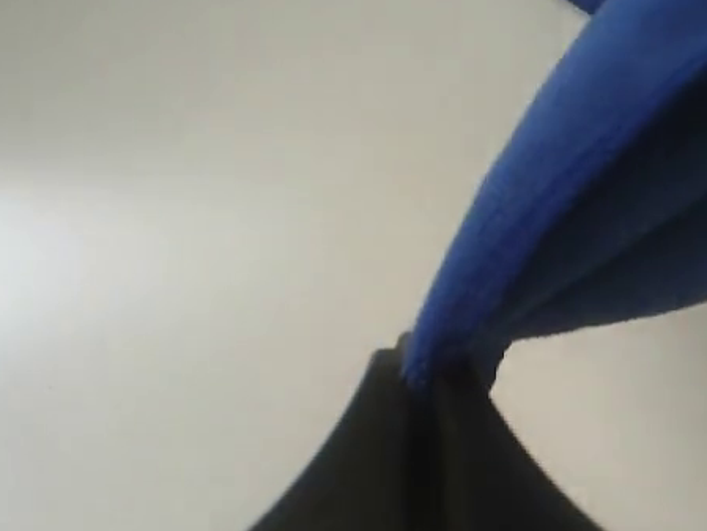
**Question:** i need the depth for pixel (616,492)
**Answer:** Roughly 38.6 cm

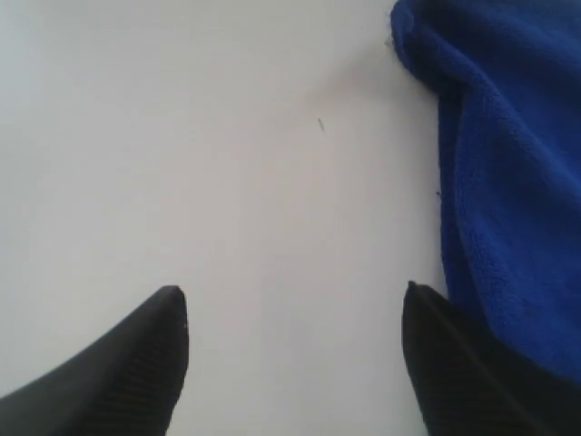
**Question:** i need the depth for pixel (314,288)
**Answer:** Roughly 20.2 cm

